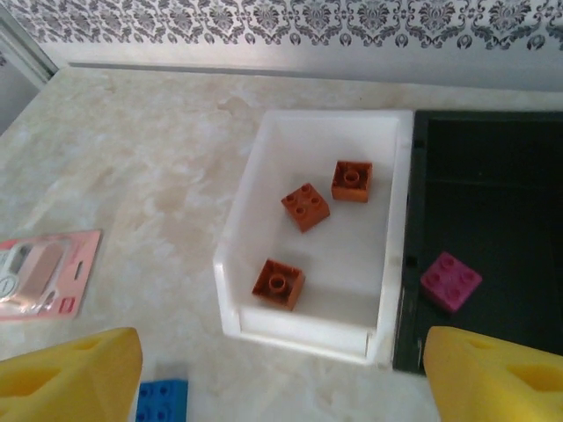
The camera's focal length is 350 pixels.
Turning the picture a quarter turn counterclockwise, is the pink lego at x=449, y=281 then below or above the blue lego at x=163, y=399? Above.
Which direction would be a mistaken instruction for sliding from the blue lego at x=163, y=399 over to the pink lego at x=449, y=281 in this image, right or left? Left.
